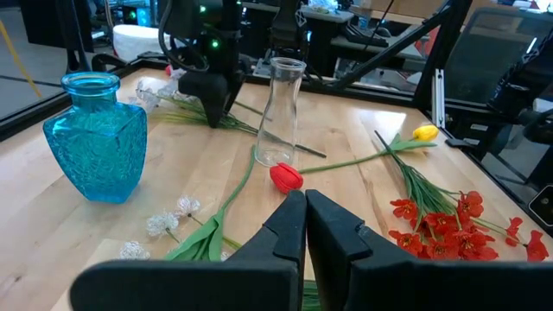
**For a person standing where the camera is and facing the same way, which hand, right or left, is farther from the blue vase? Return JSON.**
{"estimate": "right"}

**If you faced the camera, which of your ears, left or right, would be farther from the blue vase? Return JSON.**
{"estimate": "left"}

